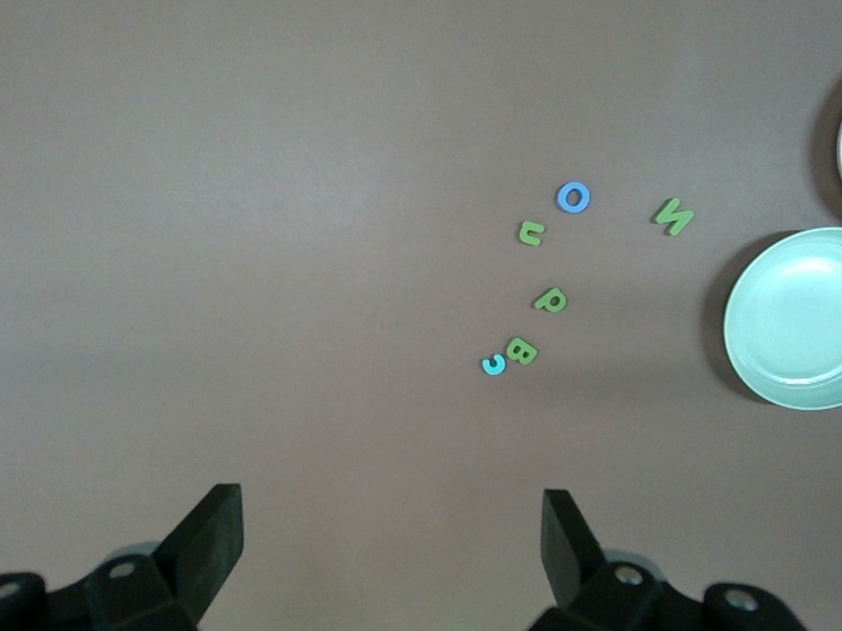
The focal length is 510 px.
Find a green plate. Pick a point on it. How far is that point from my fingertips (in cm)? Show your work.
Where the fingertips would meet: pixel (393, 513), depth: about 16.4 cm
Green plate: pixel (784, 303), depth: about 56.1 cm
Ahead = object depth - fingertip depth = 56.1 - 16.4 = 39.7 cm
Right of the fingertips: about 41.0 cm
Down from the fingertips: about -8.2 cm
Total distance = sqrt(ahead^2 + right^2 + down^2) = sqrt(39.7^2 + 41.0^2 + (-8.2)^2) = 57.7 cm
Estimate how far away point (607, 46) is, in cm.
53.2
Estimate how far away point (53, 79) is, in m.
0.565
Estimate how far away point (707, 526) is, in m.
0.617
